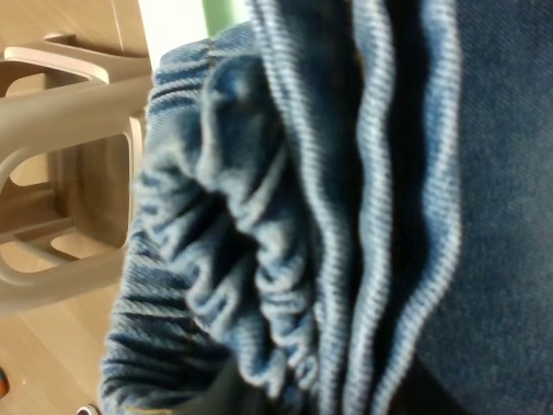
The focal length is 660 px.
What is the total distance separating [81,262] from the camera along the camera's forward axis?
1007mm

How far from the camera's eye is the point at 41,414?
1435 millimetres

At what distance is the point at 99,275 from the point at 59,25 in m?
0.476

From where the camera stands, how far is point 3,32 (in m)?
1.251

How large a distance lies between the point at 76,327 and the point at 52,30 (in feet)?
1.843

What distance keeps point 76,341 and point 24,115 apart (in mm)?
605

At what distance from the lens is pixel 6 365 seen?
4.758 feet

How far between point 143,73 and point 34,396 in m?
0.773

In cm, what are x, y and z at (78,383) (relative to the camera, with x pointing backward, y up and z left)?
(-135.1, -35.2, 39.5)

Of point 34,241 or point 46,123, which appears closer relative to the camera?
point 46,123

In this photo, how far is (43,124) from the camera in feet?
2.869

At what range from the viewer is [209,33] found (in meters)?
0.232

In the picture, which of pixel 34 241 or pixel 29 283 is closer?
pixel 29 283

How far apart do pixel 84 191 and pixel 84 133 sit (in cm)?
30.9

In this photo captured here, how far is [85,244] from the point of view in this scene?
1265mm

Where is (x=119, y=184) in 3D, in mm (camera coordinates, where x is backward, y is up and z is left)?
(-1186, 41, 277)

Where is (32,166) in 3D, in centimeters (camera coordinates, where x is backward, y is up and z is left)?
(-128.2, 7.7, 46.5)

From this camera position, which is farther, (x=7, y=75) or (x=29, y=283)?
(x=7, y=75)

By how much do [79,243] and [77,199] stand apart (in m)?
0.086

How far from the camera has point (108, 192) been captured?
3.949 ft

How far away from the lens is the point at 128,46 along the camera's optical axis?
114.6 centimetres
